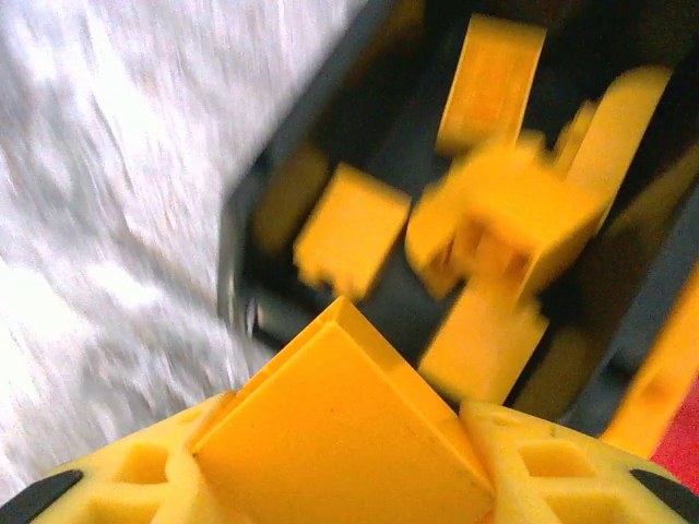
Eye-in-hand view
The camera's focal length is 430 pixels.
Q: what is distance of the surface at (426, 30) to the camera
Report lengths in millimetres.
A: 180 millimeters
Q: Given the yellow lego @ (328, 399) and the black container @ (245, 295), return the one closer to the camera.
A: the yellow lego
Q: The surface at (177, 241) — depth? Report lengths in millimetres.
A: 209 millimeters
